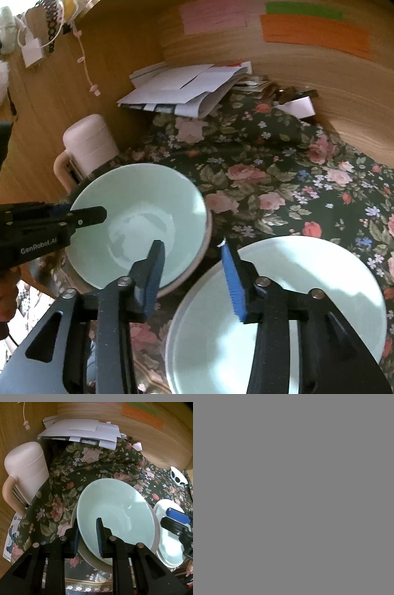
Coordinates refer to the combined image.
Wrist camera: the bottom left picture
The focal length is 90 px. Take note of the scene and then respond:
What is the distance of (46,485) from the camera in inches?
6.40

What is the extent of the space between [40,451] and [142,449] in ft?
1.406

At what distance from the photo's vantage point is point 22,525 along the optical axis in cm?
11.0

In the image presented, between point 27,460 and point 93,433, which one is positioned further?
point 93,433

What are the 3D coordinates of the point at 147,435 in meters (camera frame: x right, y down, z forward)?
(0.240, -0.282, 0.294)

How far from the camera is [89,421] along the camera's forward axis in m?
0.214

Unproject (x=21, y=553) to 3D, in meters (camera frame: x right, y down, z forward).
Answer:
(-0.126, 0.096, 0.093)

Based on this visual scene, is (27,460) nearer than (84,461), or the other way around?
(27,460)

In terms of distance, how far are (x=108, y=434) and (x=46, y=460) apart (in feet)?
0.643

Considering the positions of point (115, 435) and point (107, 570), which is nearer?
point (107, 570)

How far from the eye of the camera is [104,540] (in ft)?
0.254

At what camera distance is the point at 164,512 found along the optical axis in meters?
0.201

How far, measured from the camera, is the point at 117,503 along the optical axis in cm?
16.9

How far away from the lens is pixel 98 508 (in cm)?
15.5

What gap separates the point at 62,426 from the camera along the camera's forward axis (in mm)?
191

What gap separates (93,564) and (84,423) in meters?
0.322

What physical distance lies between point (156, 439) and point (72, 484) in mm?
435
